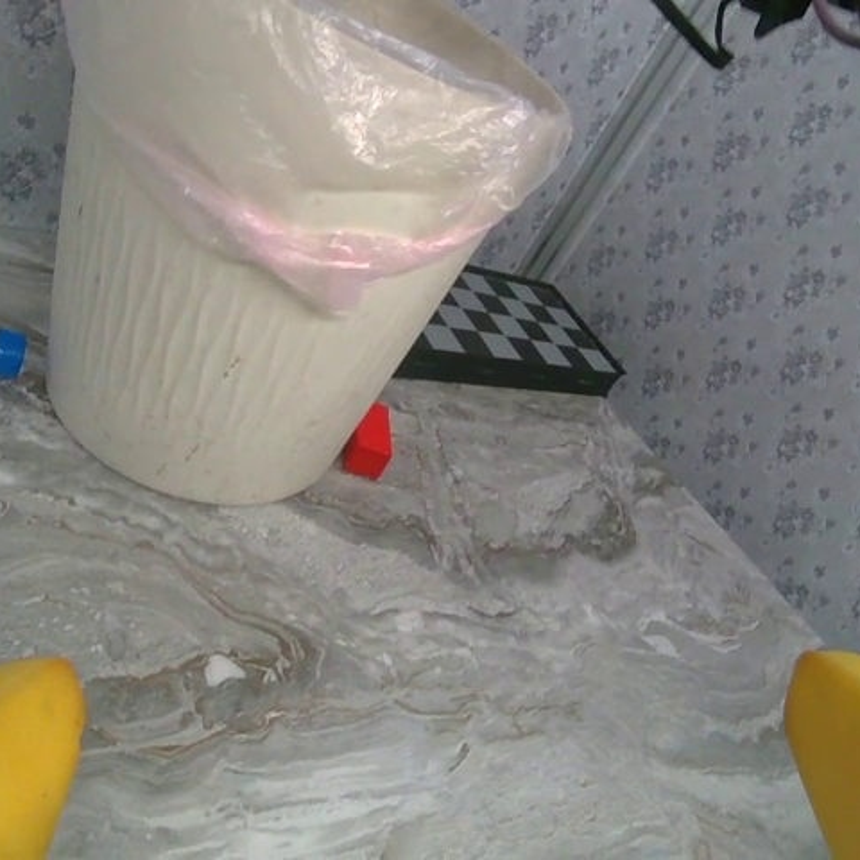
(1) In a 1x2 grid whose cells are indexed by decreasing x, which cell contains the blue cap at (8, 344), column 0 or column 1?
Solution: column 1
(2) If the frame stays fixed, which way must the picture move to put the blue cap at (8, 344) in the centre, left or right?
Solution: right
